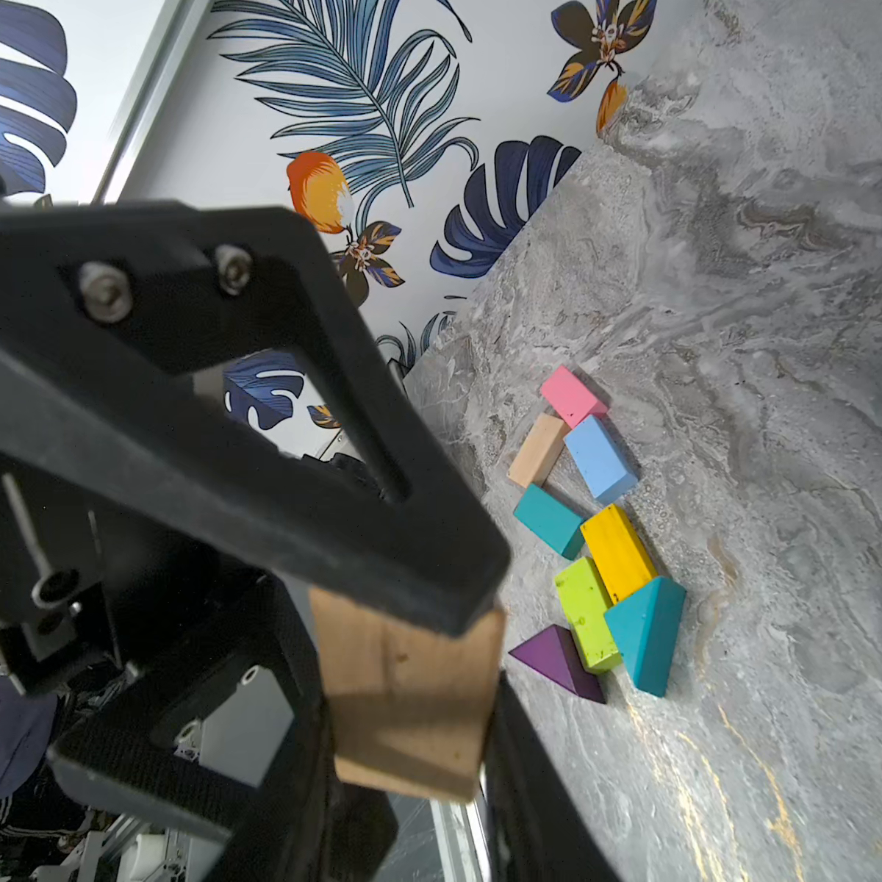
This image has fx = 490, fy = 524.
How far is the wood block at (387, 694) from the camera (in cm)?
7.8
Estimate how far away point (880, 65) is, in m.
0.324
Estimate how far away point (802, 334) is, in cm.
29.3
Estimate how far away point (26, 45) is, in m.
0.458
